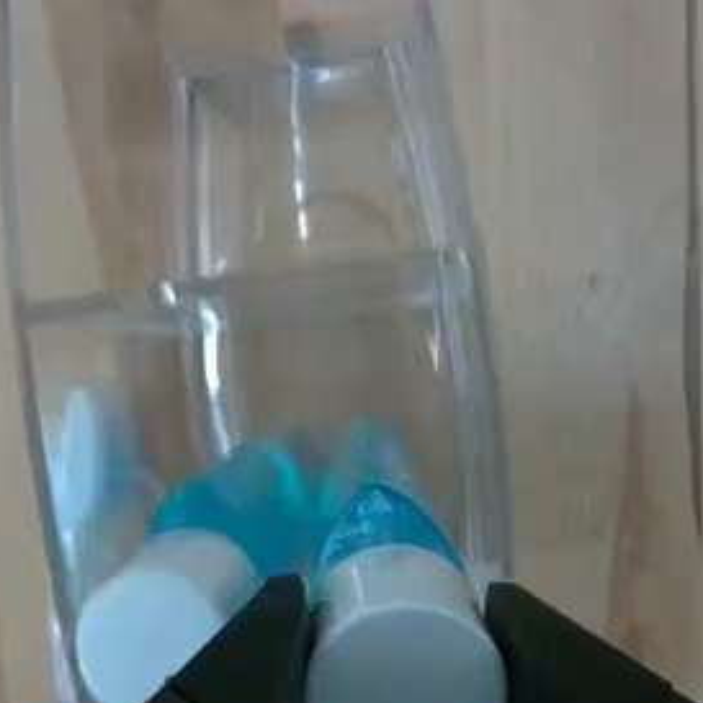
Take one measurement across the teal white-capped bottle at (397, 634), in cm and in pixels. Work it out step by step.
True size: about 1.8 cm
Edges: (319, 628), (493, 642)
Size in the image = sqrt((493 - 319)^2 + (642 - 628)^2) = 175 px
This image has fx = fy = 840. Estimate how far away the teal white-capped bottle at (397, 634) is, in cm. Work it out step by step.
Depth = focal length * true size / size in the image = 840 * 1.8 / 175 = 8.6 cm
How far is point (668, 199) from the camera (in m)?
0.172
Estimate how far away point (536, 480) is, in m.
0.188
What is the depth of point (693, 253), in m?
0.173
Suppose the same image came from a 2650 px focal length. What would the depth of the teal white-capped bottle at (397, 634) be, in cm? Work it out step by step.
Depth = focal length * true size / size in the image = 2650 * 1.8 / 175 = 27.3 cm
